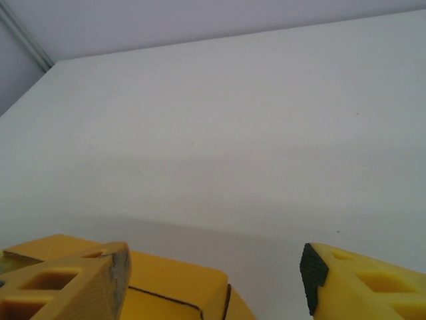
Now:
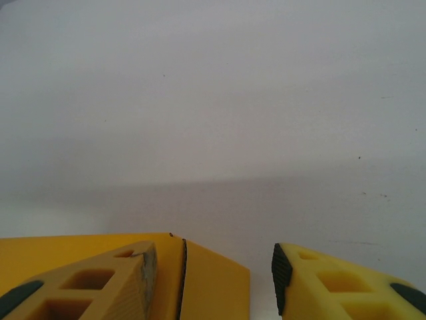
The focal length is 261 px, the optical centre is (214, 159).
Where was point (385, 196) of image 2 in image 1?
hidden
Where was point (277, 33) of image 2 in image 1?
[283, 128]
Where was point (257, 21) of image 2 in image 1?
[269, 115]
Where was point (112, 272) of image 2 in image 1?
on the gripper
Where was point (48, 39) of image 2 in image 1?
[94, 94]
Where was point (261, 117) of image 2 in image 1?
[266, 190]
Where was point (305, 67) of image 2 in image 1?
[302, 157]
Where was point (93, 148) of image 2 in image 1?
[124, 193]
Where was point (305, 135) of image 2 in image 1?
[299, 209]
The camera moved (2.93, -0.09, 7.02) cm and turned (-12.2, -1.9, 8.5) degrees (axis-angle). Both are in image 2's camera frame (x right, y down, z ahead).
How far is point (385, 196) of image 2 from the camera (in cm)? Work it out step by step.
In image 1: hidden, so can't triangulate
Depth: about 17.5 cm
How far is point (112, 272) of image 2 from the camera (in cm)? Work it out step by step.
In image 1: it moves with the camera, so can't triangulate
Depth: about 7.2 cm
